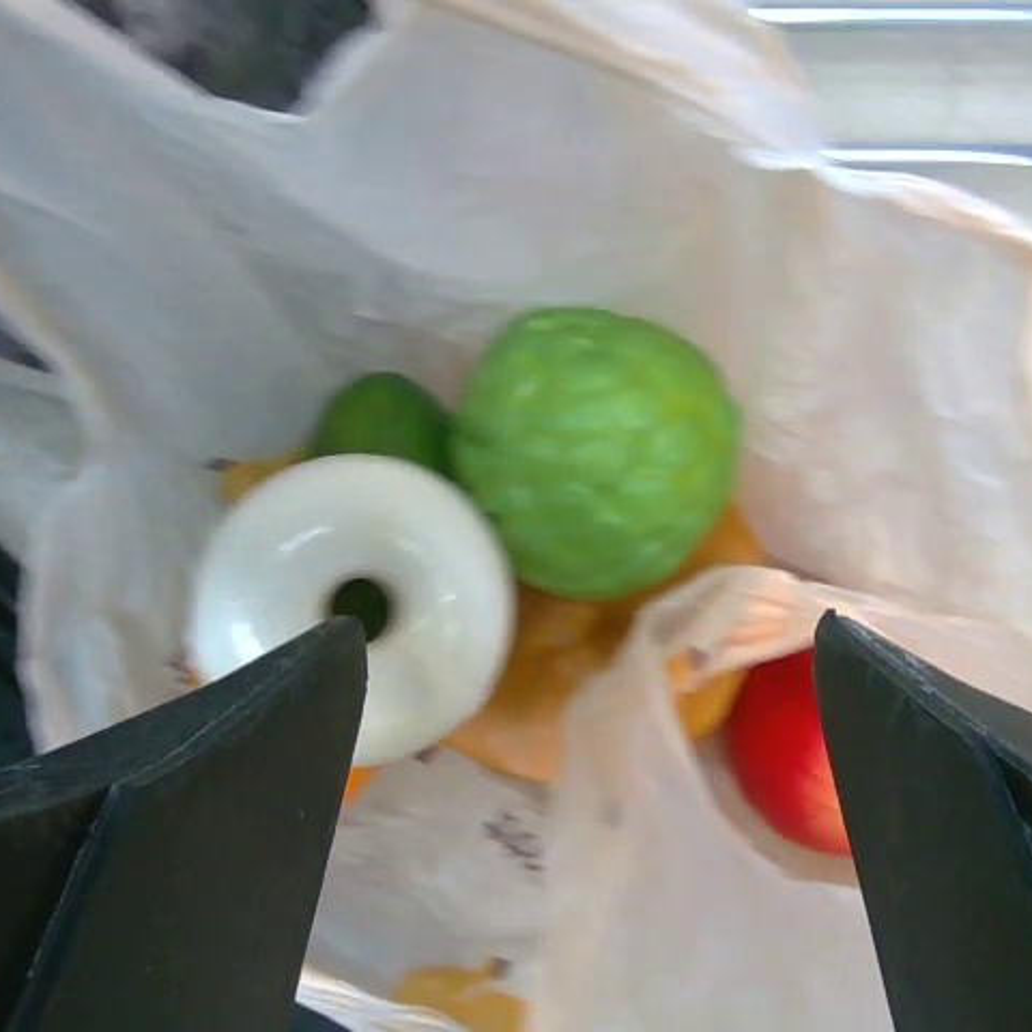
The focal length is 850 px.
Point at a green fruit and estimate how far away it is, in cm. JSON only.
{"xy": [598, 424], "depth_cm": 19.3}
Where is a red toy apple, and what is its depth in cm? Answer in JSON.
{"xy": [775, 732], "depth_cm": 25.2}
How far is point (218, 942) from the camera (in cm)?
9.1
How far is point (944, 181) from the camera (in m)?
0.35
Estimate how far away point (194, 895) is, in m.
0.09
